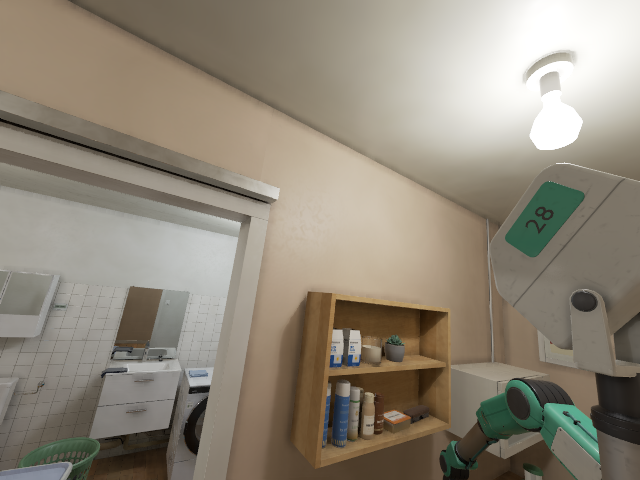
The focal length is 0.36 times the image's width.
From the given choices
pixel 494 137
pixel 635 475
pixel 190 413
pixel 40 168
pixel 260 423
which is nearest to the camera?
pixel 635 475

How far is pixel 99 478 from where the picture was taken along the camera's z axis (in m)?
2.274

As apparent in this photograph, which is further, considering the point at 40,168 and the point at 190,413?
the point at 190,413

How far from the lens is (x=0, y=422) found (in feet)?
7.059

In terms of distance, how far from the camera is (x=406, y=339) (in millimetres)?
1232

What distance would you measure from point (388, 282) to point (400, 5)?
0.995 metres

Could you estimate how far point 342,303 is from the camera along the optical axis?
3.440 feet

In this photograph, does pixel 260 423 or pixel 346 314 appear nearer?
pixel 260 423

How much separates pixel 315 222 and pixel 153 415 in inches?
108.18

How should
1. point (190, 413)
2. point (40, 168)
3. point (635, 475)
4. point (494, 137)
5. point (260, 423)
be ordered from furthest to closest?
point (190, 413)
point (494, 137)
point (260, 423)
point (40, 168)
point (635, 475)

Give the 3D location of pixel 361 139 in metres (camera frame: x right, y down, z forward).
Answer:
(0.184, -0.447, 1.127)

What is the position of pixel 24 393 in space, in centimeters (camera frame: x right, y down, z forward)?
(-263.0, 136.6, 225.7)

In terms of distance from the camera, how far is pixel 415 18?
63.5 centimetres

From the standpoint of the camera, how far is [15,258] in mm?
2383

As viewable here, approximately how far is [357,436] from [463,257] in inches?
48.38

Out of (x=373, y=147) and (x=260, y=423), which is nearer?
(x=260, y=423)

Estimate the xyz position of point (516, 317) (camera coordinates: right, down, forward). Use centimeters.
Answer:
(136.5, 53.8, 176.1)

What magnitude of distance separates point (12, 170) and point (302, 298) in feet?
8.715

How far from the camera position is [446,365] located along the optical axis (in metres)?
1.147

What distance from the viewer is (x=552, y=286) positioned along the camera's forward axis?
393mm

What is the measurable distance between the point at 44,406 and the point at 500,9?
405.1 cm

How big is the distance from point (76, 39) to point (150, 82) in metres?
0.178

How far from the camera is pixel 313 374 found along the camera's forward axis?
832 millimetres
